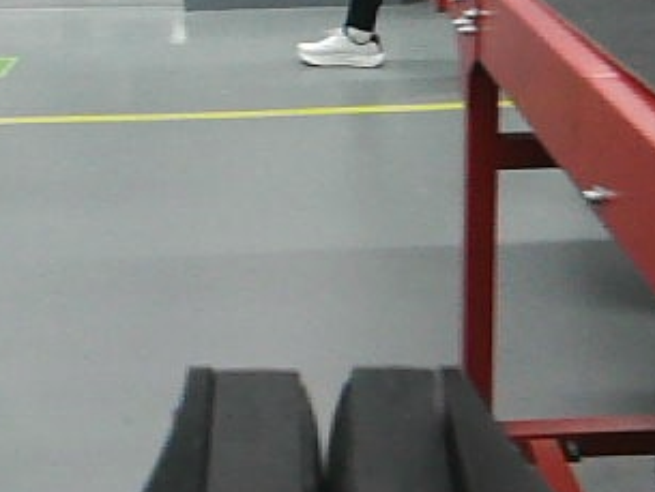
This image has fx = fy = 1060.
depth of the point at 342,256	2.23 metres
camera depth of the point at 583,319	2.03 metres
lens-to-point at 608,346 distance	1.95 metres
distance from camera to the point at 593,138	0.79 metres
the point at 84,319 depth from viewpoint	2.00 metres
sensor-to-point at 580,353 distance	1.92 metres
